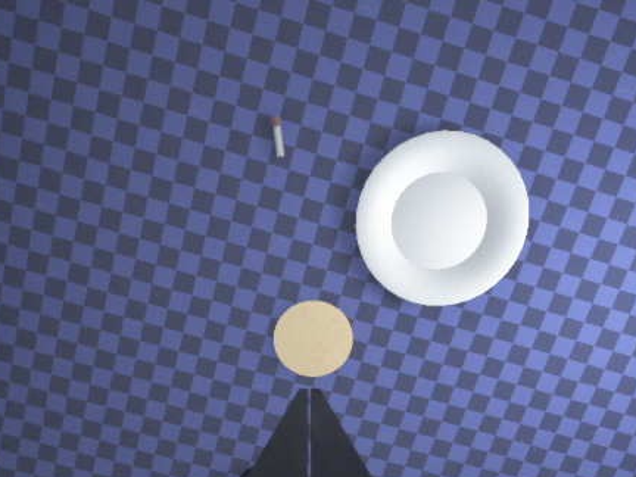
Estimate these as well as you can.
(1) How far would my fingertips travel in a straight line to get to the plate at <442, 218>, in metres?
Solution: The straight-line distance between the gripper tips and the plate at <442, 218> is 0.357 metres.
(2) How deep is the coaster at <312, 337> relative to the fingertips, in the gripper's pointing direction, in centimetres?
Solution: Measured along the approach axis, the fingertips are short of the coaster at <312, 337> by 30.9 centimetres.
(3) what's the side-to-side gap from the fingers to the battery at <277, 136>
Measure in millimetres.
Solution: I need to move sideways to line up with the battery at <277, 136>, and the move is 38 millimetres left.
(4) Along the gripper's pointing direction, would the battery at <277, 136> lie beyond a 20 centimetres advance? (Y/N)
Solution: Y
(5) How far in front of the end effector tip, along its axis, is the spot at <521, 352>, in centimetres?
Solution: The along-axis distance from the fingertips to the spot at <521, 352> works out to 31.3 centimetres.
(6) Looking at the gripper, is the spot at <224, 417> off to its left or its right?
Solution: The lateral correction needed for the spot at <224, 417> is to the left.
